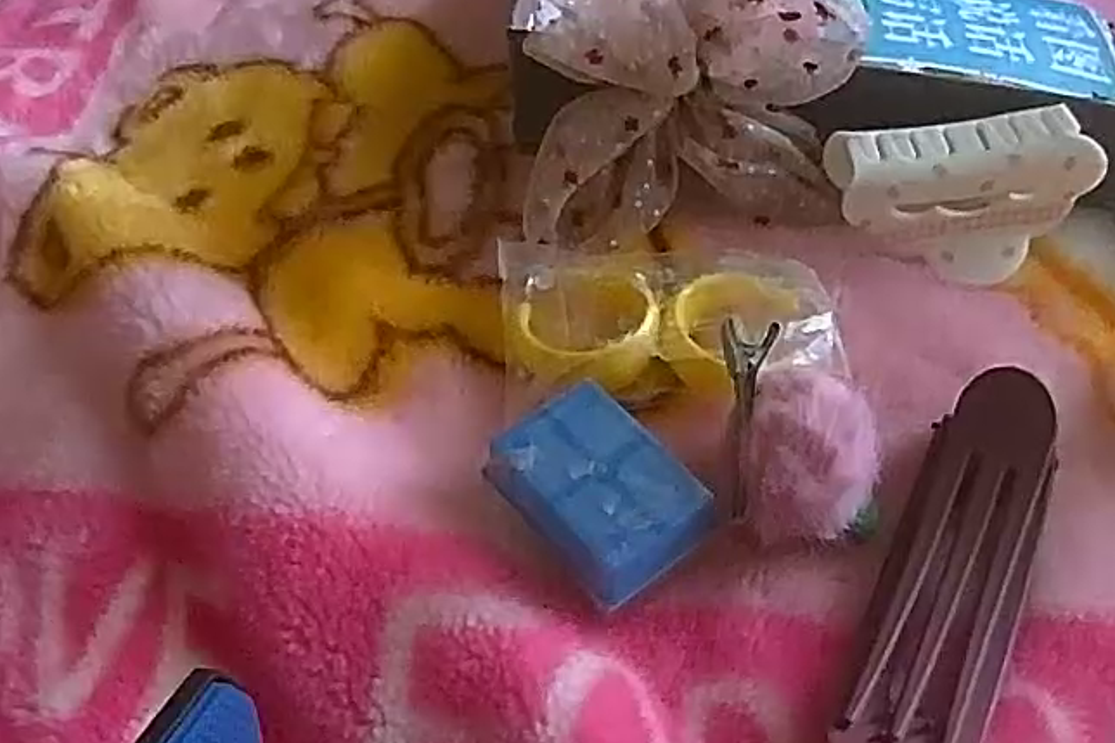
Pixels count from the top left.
Question: Considering the gripper fingers open to 30 mm, is the white comb clip too wide to fit between them?
Answer: yes

Question: On the screen, which way vertically is the white comb clip from the blue card? Up or down?
Answer: down

Question: Which way does the white comb clip need to move, left or right, to be horizontally centred in the photo?
Answer: left

